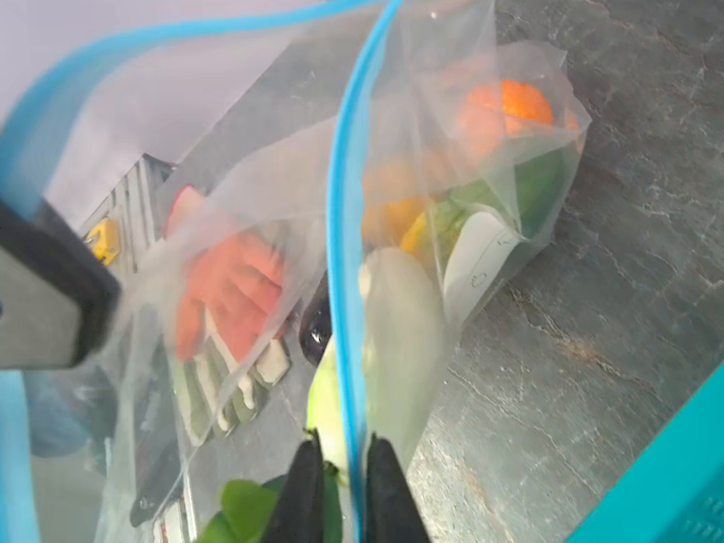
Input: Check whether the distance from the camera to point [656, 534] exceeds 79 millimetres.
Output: yes
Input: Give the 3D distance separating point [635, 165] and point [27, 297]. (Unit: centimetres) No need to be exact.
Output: 31
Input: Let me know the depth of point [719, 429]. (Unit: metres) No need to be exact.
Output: 0.16
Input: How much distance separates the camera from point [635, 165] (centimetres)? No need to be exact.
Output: 28
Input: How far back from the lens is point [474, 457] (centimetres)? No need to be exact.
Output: 31
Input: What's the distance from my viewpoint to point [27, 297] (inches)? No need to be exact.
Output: 3
